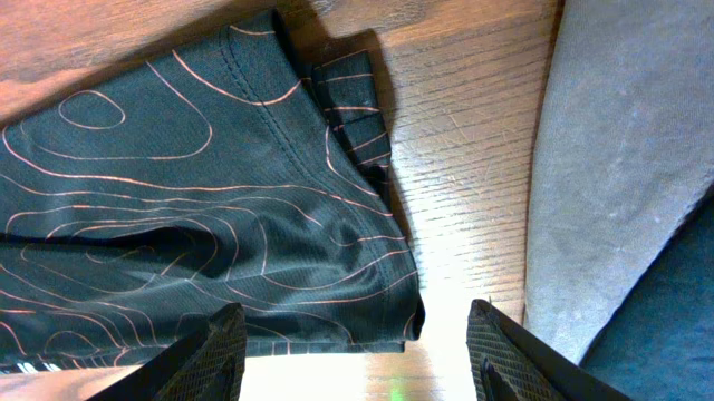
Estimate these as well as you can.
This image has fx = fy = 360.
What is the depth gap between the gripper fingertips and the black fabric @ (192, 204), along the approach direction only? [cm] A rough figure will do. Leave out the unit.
7
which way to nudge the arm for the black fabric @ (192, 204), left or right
left
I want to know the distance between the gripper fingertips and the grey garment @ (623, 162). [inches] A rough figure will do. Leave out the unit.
5
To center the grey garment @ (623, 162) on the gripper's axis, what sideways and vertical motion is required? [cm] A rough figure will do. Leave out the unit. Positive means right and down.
(10, -3)
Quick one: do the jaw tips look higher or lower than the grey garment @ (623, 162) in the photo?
lower
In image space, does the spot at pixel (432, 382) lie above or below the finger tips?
below
